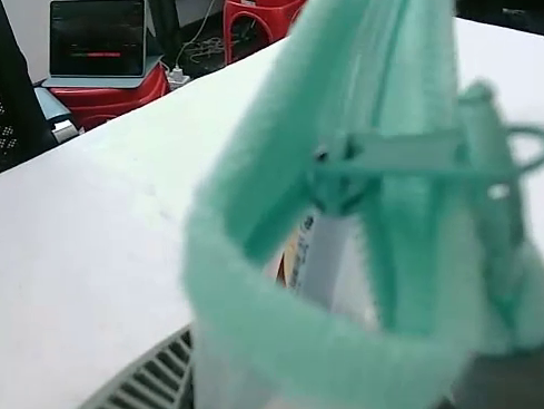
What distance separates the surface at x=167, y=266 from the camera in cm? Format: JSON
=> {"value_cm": 30.8}
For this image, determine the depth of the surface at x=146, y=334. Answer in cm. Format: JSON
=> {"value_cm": 27.2}
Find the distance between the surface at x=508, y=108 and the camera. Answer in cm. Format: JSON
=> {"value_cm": 42.5}
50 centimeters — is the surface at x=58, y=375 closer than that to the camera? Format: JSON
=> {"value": true}
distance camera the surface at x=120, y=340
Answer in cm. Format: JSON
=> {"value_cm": 27.0}
